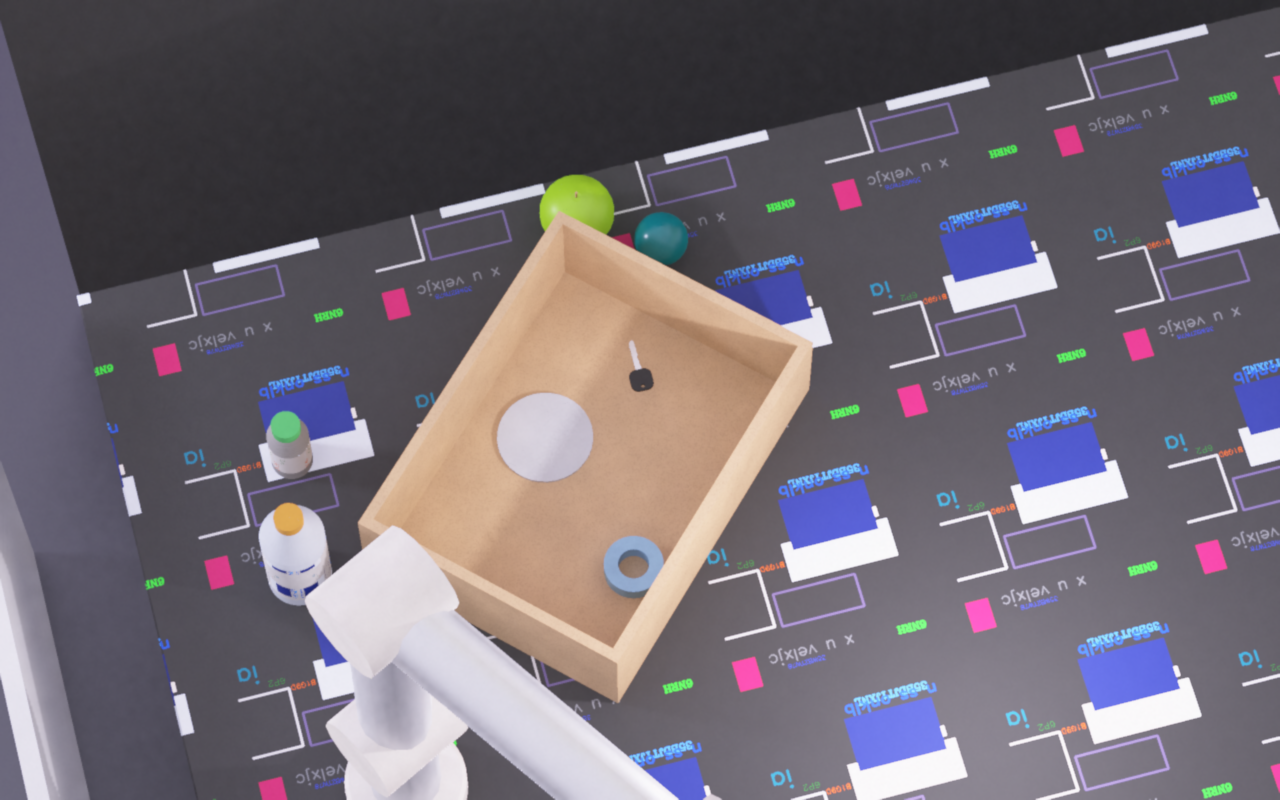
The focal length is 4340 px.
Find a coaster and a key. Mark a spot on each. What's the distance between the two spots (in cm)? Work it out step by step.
Coaster: at (545, 437), depth ≈ 450.7 cm
Key: at (639, 373), depth ≈ 453.6 cm
Offset in the image plane ≈ 11.8 cm
Depth offset = 453.6 - 450.7 = 2.9 cm
Straight-line distance = sqrt(offset in the image plane^2 + depth offset^2) = sqrt(11.8^2 + 2.9^2) = 12.2 cm
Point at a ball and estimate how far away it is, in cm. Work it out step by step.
Position in the image: (661, 237)
Edge pixels: (639, 225), (685, 248)
Apparent span = sqrt((685 - 639)^2 + (248 - 225)^2) = 51 px
True span ≈ 5.5 cm
Depth = focal length * true span / apparent span = 4340 * 5.5 / 51 = 468.0 cm
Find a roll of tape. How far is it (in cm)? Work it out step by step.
Position in the image: (628, 550)
Edge pixels: (615, 591), (647, 539)
Apparent span = sqrt((647 - 615)^2 + (591 - 539)^2) = 61 px
True span ≈ 6.4 cm
Depth = focal length * true span / apparent span = 4340 * 6.4 / 61 = 455.3 cm
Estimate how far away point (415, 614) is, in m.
3.817
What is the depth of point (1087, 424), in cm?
451.9
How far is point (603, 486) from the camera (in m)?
4.490
